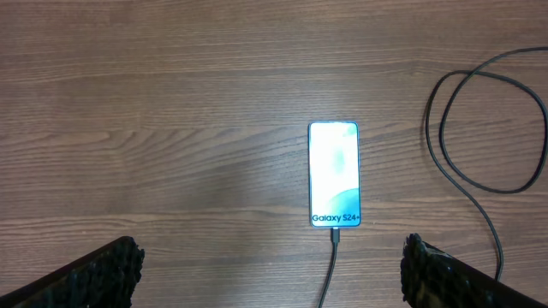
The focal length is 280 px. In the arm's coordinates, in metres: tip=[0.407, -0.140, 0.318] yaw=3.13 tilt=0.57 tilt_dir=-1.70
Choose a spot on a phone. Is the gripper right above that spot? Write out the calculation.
Phone: pixel (334, 138)
Where the gripper would land: (257, 201)
Offset right in the picture ≈ 0.114 m
Offset up in the picture ≈ 0.095 m
Picture right, in the arm's axes = (cos(yaw), sin(yaw)) = (cos(3.13), sin(3.13)) = (-1.000, 0.012)
Picture up, in the arm's axes = (-sin(yaw), cos(yaw)) = (-0.012, -1.000)
Move = offset right · picture right + offset up · picture up = 0.114 · (-1.000, 0.012) + 0.095 · (-0.012, -1.000) = (-0.115, -0.094) m
New position = tip + move = (0.407, -0.140) + (-0.115, -0.094) = (0.292, -0.234) m
Distance to move = √((-0.115)² + (-0.094)²) = 0.149 m
Lined up (within 0.02 m)? 0.149 ≥ 0.02, so no
